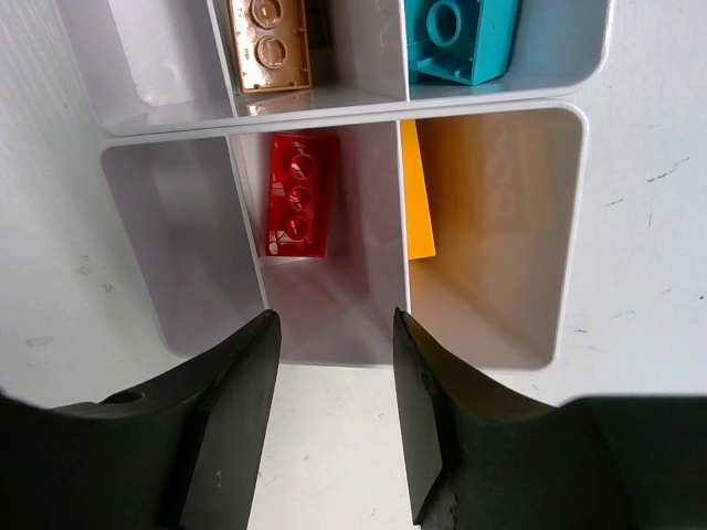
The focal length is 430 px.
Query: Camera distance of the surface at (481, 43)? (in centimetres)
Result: ~13.1 cm
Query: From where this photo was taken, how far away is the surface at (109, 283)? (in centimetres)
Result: ~24.2 cm
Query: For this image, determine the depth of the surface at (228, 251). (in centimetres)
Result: ~24.6 cm
